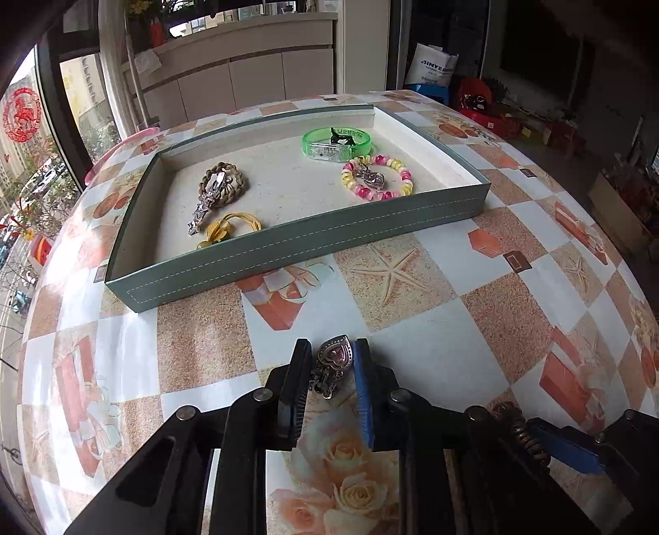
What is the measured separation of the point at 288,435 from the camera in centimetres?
6.7

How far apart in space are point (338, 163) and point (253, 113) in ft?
0.882

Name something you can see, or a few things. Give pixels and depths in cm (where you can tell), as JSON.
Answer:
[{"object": "beaded bracelet", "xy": [377, 177]}, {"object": "round table", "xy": [412, 321], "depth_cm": 13.9}, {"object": "heart-shaped charm", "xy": [335, 357], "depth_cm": 12.3}, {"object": "grey-green tray", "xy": [288, 243], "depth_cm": 14.5}]

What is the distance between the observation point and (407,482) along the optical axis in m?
0.046

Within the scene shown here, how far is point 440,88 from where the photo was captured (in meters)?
1.193

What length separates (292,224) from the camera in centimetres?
13.4

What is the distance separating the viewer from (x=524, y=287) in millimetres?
151

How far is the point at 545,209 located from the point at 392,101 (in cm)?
34.8

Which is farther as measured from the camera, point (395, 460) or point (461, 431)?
point (395, 460)

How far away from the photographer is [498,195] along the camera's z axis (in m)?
0.217

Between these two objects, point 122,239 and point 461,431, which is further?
point 122,239

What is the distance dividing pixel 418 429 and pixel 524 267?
17.2 cm

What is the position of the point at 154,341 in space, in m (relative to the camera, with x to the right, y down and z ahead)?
(-0.112, 0.038, 0.129)

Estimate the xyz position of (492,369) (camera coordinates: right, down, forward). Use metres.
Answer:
(0.092, 0.051, 0.119)

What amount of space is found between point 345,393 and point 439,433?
62mm

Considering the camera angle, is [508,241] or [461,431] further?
[508,241]

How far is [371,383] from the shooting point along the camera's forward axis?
0.088m

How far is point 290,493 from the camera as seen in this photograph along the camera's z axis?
86mm
